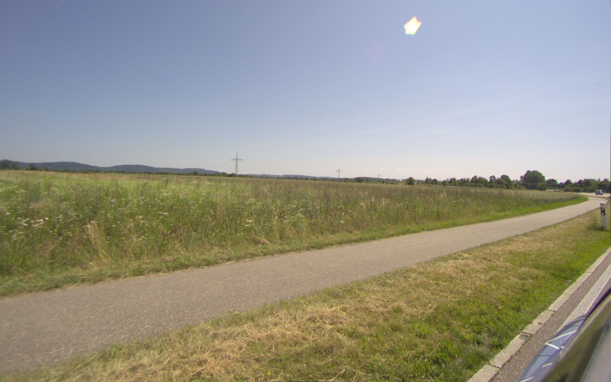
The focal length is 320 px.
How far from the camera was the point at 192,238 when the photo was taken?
895 centimetres

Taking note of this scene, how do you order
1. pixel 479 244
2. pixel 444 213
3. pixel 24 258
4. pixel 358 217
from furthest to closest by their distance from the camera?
pixel 444 213
pixel 358 217
pixel 479 244
pixel 24 258

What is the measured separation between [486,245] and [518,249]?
60.4 inches

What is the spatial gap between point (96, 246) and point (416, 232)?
10.8 metres

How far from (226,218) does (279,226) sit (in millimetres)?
2668

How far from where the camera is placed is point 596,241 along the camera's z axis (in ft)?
29.8

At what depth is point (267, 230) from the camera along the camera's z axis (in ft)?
34.6

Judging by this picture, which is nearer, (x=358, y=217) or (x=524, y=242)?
(x=524, y=242)

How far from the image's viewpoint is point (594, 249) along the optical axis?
7.95 m

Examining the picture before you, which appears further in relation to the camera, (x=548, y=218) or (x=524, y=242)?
(x=548, y=218)

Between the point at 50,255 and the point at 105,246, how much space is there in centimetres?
106

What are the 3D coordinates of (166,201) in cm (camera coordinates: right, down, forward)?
(-640, 67, 1495)

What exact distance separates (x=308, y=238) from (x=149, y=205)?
8.76 meters

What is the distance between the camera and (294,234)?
10135 millimetres

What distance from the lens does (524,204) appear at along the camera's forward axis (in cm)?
2877

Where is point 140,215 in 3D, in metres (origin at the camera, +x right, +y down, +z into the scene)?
(-6.00, 1.01, 11.78)

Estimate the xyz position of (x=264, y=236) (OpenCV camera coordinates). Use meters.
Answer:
(-1.12, 1.45, 9.63)

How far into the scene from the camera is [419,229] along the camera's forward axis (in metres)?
13.0

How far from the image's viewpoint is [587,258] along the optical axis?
6.96m

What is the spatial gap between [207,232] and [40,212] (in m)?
5.11

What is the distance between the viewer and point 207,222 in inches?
409

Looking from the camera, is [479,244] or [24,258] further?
[479,244]

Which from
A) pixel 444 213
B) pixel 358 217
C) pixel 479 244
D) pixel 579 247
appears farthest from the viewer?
pixel 444 213
